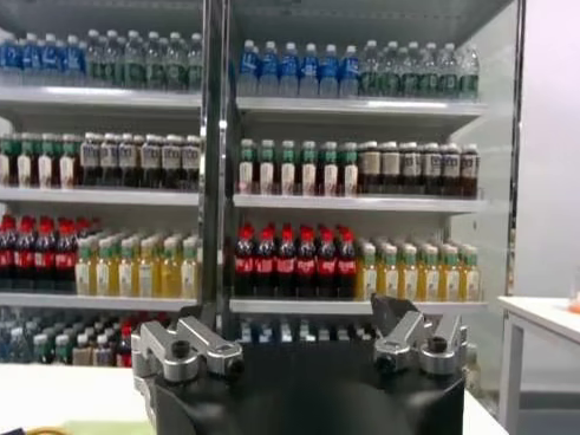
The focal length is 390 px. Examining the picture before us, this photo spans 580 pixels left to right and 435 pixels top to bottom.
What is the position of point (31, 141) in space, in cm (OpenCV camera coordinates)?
(-89.8, -26.4, 134.5)

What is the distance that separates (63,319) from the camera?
1.50 metres

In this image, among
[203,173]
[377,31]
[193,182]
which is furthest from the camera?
[377,31]

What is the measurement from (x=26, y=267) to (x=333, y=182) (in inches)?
42.98

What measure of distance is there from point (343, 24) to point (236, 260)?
100.1cm

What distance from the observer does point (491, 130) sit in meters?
1.34

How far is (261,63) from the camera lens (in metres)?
1.40

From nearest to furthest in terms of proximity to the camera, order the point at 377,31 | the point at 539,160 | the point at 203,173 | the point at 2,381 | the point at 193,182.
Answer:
1. the point at 2,381
2. the point at 203,173
3. the point at 193,182
4. the point at 377,31
5. the point at 539,160

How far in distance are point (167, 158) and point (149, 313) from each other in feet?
1.98

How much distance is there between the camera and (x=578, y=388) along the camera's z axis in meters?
2.03

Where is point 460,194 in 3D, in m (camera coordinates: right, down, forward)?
(0.604, -0.081, 1.394)

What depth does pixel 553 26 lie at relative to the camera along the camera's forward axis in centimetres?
192.2

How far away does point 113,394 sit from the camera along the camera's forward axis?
20.69 inches

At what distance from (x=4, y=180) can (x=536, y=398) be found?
259.6cm

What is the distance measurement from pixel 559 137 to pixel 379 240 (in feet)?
3.89

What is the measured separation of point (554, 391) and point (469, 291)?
1.22m

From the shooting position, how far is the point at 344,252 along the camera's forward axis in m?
1.35

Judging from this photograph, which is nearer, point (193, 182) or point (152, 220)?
point (193, 182)

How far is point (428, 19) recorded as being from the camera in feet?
4.86

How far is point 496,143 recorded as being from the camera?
131.4cm

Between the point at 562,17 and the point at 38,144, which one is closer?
the point at 38,144

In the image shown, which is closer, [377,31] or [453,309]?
[453,309]

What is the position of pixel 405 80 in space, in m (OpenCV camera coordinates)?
(0.414, -0.488, 1.410)
